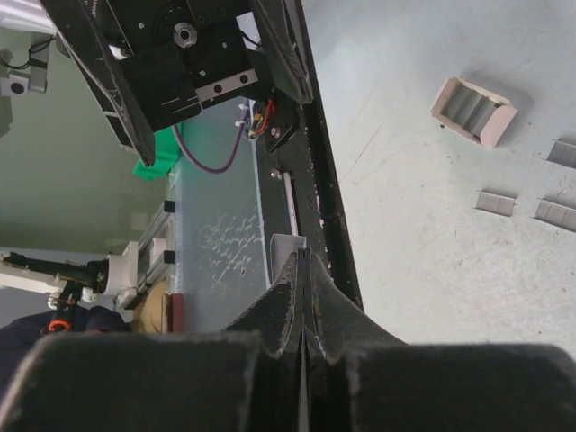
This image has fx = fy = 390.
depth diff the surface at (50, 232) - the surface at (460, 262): 162.0 centimetres
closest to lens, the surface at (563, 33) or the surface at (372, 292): the surface at (563, 33)
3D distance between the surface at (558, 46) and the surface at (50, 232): 211.4 centimetres
